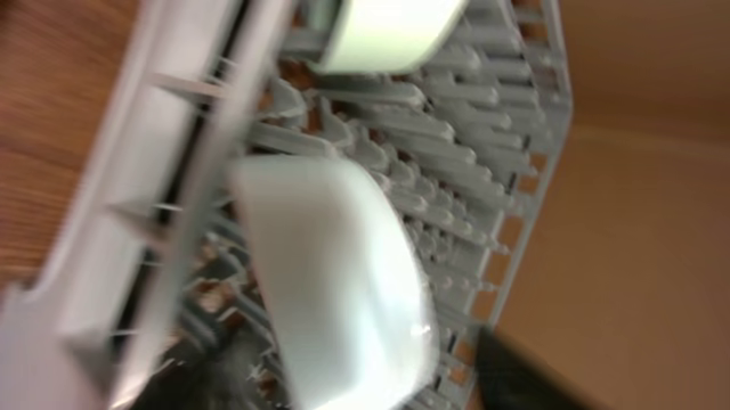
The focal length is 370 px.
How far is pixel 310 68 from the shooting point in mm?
252

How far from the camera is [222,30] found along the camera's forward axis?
14.3 centimetres

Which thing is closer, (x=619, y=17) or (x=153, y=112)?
(x=153, y=112)

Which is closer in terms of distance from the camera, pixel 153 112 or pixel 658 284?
pixel 153 112

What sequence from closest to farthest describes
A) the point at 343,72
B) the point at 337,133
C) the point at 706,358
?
the point at 343,72 → the point at 337,133 → the point at 706,358

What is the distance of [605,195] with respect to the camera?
0.577 meters

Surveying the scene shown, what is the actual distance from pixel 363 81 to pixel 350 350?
182 mm

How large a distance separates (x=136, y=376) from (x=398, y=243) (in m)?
0.093

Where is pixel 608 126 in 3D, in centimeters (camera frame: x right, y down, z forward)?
(39.6, -12.4, 58.7)

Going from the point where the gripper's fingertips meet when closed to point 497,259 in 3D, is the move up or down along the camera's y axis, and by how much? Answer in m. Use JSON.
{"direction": "down", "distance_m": 0.043}

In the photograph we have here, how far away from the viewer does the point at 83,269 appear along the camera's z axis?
13.9 centimetres

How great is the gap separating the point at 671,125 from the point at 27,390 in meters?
0.716

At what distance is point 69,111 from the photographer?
0.164 metres

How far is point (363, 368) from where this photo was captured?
0.092m

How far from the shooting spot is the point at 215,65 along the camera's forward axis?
0.473ft

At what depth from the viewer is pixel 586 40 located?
0.439 meters

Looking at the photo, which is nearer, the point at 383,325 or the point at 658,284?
the point at 383,325

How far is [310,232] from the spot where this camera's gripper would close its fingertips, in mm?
30

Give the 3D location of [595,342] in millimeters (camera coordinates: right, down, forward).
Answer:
(345, 203, 539)

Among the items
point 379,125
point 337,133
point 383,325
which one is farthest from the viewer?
point 379,125

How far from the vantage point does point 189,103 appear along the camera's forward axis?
5.54 inches

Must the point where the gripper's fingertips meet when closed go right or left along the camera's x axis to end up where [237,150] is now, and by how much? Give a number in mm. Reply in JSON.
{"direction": "left", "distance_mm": 41}

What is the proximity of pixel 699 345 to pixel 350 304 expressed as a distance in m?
0.617

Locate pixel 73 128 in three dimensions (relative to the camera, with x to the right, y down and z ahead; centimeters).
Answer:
(-13.1, -3.5, 16.7)

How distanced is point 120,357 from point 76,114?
111mm

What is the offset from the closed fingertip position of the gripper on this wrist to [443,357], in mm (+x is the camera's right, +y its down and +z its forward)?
(107, 165, 386)

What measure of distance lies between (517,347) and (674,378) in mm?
195
